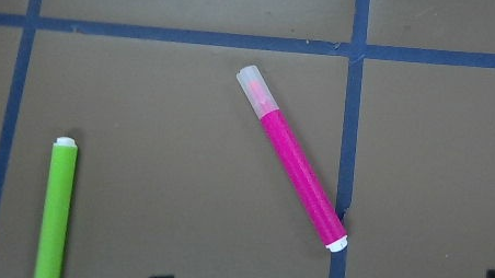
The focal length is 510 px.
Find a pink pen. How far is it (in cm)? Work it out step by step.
Location: (311, 193)
Opposite edges: (244, 68), (341, 249)
Span in pixels = √((341 - 244)² + (249 - 68)²) = 205 px
True span ≈ 13.3 cm
Depth = focal length · true span / span in pixels = 510 · 13.3 / 205 = 33.1 cm
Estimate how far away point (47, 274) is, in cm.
33.0
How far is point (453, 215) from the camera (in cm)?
32.4
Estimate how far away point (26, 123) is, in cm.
36.1
